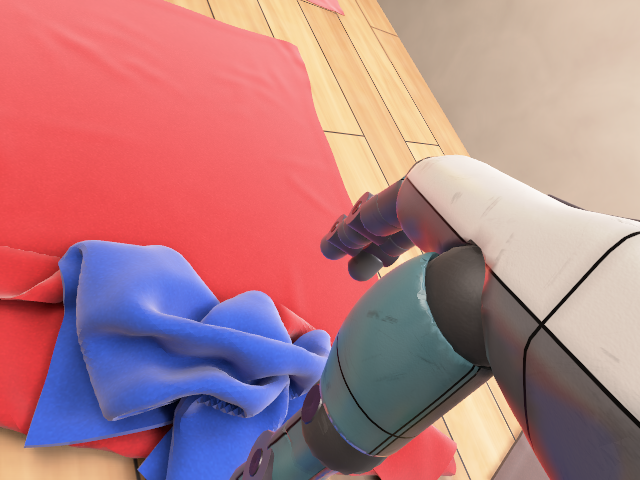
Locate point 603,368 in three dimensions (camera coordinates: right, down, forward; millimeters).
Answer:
(44, 20, 61)

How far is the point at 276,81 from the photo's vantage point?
1.884ft

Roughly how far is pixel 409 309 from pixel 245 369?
206 mm

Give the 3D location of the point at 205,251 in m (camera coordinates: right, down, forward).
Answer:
(-0.110, 0.011, 0.376)

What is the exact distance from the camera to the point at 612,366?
6.1cm

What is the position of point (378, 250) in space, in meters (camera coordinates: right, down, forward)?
(0.037, 0.007, 0.248)

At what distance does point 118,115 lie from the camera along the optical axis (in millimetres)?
401

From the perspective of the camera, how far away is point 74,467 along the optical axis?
0.251 m

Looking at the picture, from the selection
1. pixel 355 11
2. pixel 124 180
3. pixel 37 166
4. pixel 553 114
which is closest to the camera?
pixel 37 166

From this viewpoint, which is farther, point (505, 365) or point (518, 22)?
point (518, 22)

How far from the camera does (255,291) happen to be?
35.2 cm

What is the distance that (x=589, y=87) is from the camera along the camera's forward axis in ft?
5.561

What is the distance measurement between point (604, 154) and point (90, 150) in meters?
1.952

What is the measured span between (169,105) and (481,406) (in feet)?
1.658

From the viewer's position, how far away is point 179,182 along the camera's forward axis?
15.73 inches

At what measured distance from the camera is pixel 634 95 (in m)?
1.577

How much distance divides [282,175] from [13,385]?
1.071 ft

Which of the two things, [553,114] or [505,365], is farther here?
[553,114]

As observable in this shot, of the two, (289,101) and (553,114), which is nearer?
(289,101)

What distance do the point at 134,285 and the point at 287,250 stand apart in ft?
0.614

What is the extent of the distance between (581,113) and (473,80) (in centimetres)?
58.3

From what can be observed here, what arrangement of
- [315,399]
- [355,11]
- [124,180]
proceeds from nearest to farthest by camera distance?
[315,399]
[124,180]
[355,11]

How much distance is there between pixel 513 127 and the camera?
6.426 feet
